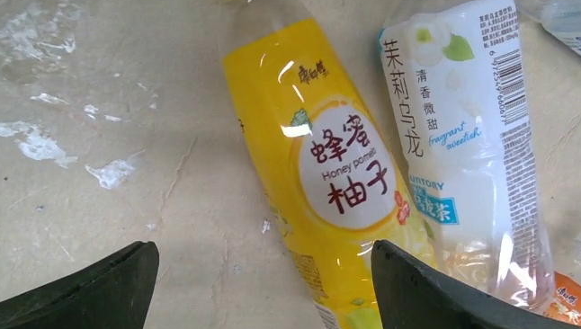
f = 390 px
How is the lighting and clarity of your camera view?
The view is evenly lit and fairly clear, with some shiny glare on the plastic.
Distance of the yellow bottle at (327, 181) from the lens in inches? Round it. Reply in plain English.
Around 6 in.
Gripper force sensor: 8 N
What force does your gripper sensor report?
8 N
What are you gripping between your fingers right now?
Nothing; the fingers are open.
camera to the white-labelled bottle at (471, 145) distance pls
I need it in inches. Round it. Reply in plain English.
7 in from the camera.
Which sits further from the lens, the surface at (401, 322) or the surface at (332, 120)? Reply in plain English.
The surface at (332, 120), by depth.
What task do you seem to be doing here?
I seem to be picking up or sorting drink bottles from a worn, dirty surface.
